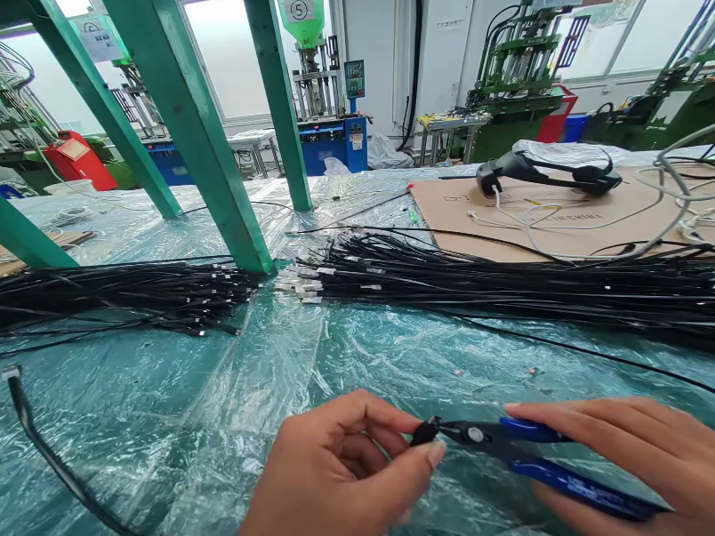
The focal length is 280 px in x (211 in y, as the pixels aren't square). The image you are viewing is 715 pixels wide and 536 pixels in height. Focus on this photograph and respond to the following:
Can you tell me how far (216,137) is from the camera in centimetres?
27.6

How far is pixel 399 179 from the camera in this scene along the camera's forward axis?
92.2 cm

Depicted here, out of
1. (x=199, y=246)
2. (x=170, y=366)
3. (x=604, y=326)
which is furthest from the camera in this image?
(x=199, y=246)

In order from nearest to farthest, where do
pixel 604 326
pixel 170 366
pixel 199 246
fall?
pixel 170 366
pixel 604 326
pixel 199 246

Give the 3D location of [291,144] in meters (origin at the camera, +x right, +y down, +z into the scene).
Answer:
(-0.140, -0.341, 0.575)

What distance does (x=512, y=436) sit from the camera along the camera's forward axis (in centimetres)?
15.1

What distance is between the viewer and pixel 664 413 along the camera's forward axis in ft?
0.490

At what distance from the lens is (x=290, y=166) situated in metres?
0.608

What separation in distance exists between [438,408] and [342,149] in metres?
3.269

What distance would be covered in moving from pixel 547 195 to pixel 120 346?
879mm

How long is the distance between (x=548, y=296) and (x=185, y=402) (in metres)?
0.427

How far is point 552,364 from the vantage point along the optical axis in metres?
0.280

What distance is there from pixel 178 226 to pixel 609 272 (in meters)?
0.843

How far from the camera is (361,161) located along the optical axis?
2.918 m

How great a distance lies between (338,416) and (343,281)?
269 millimetres

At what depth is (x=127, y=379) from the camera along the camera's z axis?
0.265 m

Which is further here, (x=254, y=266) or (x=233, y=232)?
(x=254, y=266)

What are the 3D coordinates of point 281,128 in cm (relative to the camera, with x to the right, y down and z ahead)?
(-15.3, -37.0, 55.0)

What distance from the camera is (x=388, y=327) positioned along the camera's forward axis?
332 millimetres

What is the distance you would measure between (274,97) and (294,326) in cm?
55.4

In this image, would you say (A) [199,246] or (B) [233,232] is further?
(A) [199,246]

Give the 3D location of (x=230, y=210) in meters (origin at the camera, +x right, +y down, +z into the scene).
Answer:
(-0.159, -0.095, 0.332)
